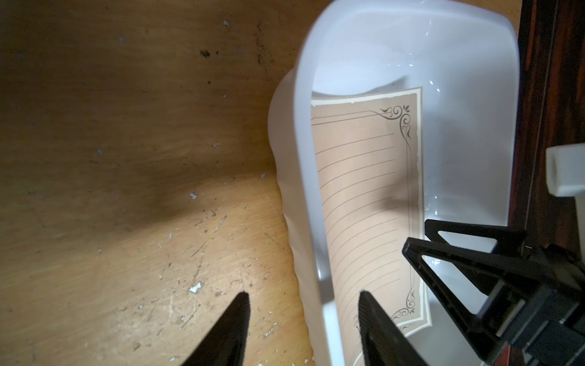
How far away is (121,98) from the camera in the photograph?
0.334 ft

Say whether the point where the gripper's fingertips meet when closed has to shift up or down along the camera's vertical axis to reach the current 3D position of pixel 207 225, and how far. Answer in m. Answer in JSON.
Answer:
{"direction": "up", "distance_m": 0.026}

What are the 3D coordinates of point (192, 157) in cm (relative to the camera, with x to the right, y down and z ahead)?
(-6.4, -1.5, 12.1)

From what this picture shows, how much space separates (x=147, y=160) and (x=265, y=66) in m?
0.090

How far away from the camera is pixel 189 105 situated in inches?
4.62

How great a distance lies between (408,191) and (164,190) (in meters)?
0.225

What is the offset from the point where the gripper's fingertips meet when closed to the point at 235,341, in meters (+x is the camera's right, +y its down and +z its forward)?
(-0.022, 0.001, -0.024)

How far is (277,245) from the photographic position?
0.526 ft

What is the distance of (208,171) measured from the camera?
0.417ft

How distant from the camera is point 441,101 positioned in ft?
0.669

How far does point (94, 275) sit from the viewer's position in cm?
10.5

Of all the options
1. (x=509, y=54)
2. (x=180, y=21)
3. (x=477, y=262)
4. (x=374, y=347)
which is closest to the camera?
(x=374, y=347)

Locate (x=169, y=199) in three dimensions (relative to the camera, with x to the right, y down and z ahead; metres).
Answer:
(-0.075, 0.008, 0.118)

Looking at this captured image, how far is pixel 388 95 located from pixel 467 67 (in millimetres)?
68

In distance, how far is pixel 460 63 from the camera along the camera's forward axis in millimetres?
174

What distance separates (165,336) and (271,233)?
87 millimetres

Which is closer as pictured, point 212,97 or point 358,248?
point 212,97

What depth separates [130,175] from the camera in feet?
0.353

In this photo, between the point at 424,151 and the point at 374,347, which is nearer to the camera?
the point at 374,347

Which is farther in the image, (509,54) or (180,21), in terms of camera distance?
(509,54)

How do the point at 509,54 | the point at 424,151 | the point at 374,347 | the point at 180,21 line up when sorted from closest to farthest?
the point at 374,347 < the point at 180,21 < the point at 509,54 < the point at 424,151

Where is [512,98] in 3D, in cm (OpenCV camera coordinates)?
(18.5, -7.1, 17.7)

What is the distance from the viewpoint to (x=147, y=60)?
0.344 ft

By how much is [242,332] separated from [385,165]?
178 millimetres

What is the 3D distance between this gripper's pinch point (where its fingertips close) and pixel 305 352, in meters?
0.135

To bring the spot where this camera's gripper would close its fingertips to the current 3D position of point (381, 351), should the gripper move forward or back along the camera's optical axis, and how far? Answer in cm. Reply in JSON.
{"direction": "back", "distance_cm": 3.0}

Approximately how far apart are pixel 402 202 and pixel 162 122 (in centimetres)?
22.4
